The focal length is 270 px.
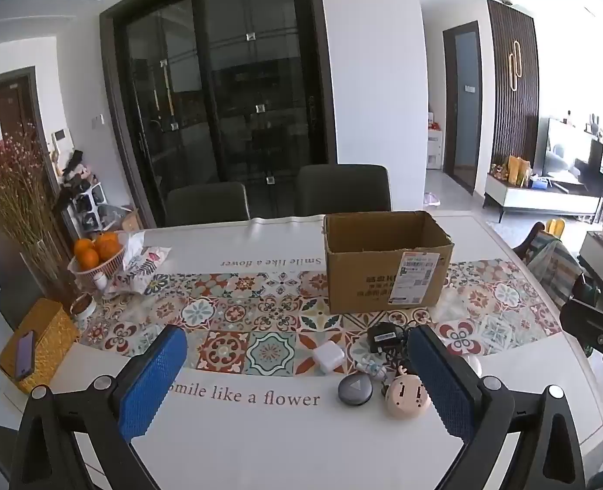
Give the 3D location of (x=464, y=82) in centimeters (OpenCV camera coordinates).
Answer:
(228.6, -228.2, 270.3)

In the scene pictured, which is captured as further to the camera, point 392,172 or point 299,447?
point 392,172

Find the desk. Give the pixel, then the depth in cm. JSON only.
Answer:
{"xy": [257, 455], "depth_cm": 29.7}

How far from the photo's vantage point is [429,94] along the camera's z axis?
3307mm

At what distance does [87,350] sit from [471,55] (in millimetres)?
4498

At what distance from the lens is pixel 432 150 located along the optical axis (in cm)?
340.0

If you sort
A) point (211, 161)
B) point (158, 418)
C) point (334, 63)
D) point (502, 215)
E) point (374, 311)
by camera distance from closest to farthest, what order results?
1. point (158, 418)
2. point (374, 311)
3. point (334, 63)
4. point (211, 161)
5. point (502, 215)

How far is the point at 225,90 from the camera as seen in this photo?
1491 mm

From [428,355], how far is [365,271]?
1.234 feet

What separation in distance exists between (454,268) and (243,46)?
66.27 inches

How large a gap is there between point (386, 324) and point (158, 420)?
44.6 cm

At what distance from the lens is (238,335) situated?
1.645 ft

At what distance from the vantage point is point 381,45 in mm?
1194

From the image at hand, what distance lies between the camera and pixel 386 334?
435mm

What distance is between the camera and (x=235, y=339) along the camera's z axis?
493 millimetres

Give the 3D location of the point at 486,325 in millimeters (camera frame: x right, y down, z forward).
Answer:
(385, 164, 440)

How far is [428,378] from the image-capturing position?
0.277 ft

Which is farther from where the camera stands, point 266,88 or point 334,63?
point 266,88
